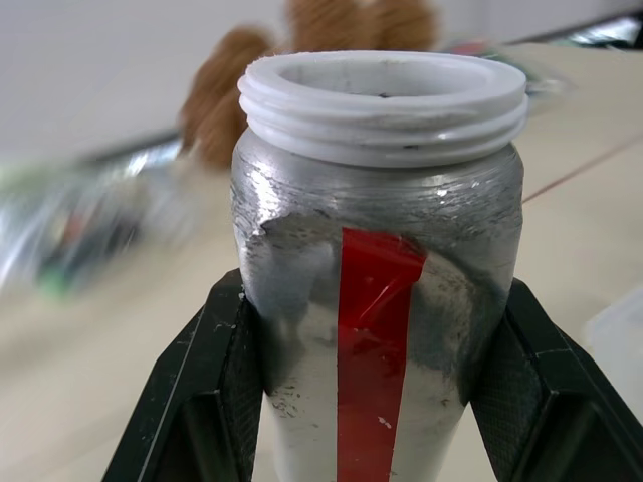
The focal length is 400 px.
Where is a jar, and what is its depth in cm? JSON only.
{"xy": [377, 290], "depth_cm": 5.9}
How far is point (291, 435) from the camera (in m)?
0.083
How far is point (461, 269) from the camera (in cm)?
5.8
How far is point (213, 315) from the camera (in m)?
0.069
